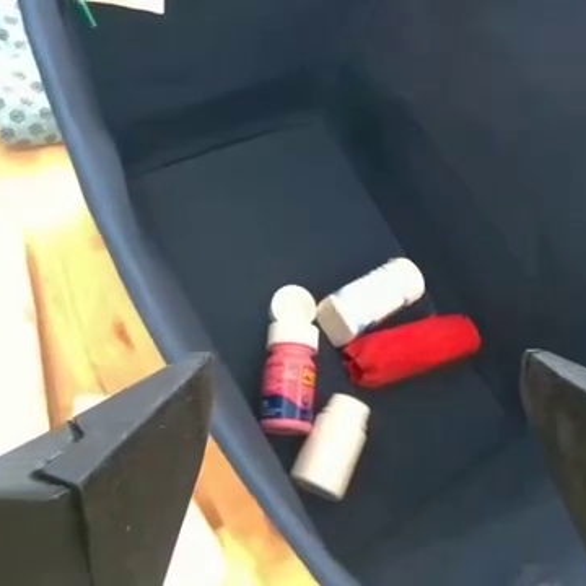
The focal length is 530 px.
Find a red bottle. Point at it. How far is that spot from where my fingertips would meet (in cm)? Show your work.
Where the fingertips would meet: pixel (384, 384), depth ≈ 10.9 cm
Red bottle: pixel (414, 350), depth ≈ 41.4 cm
Ahead = object depth - fingertip depth = 41.4 - 10.9 = 30.5 cm
Right of the fingertips ≈ 5.3 cm
Down from the fingertips ≈ 2.5 cm
Total distance = sqrt(ahead^2 + right^2 + down^2) = sqrt(30.5^2 + 5.3^2 + 2.5^2) = 31.1 cm
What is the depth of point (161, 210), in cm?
41.8
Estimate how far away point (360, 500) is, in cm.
39.0
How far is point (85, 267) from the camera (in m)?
0.40
